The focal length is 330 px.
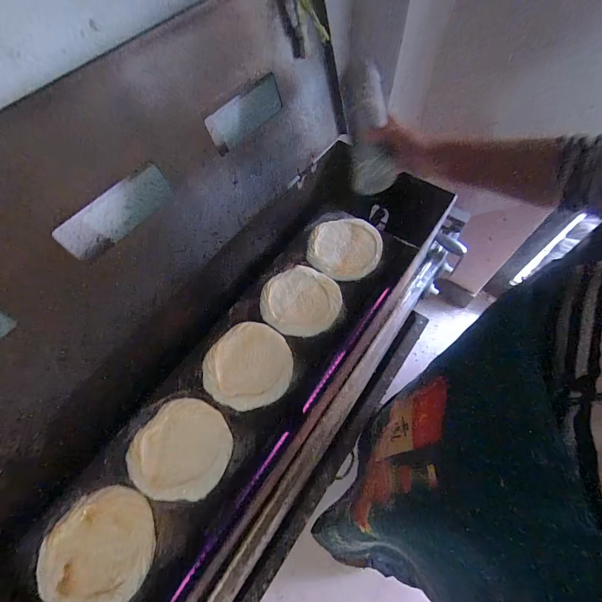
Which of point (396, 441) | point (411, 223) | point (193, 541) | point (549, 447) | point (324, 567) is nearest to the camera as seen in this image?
point (549, 447)

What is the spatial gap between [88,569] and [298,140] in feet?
2.388

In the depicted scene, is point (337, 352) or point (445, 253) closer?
point (337, 352)

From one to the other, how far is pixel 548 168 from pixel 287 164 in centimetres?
41.1

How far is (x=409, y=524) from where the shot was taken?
1.145 ft

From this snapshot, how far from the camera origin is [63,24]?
0.312 m

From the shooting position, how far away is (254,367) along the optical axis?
0.542 meters

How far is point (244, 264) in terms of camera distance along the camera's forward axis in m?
0.599

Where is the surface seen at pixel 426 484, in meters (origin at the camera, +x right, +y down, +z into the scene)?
(0.123, 0.181, 0.323)

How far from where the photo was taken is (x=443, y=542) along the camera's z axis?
28.5 centimetres

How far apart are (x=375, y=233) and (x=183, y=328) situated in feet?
1.362

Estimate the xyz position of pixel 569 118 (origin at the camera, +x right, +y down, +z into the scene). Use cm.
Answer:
(60.9, -41.3, 74.5)

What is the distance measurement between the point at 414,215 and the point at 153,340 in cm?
64.2

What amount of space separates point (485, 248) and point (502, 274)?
0.239m

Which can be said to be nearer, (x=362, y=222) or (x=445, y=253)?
(x=362, y=222)

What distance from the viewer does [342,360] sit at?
709 millimetres

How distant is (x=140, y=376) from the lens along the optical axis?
19.89 inches

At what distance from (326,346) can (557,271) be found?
505mm

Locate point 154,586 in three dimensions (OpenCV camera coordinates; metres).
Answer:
(-0.234, 0.455, 0.523)

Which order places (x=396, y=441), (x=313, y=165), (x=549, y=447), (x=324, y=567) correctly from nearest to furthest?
(x=549, y=447) → (x=396, y=441) → (x=313, y=165) → (x=324, y=567)

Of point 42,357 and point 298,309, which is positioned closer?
point 42,357

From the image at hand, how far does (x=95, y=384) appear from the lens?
1.562 ft

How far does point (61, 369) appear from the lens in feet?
1.480
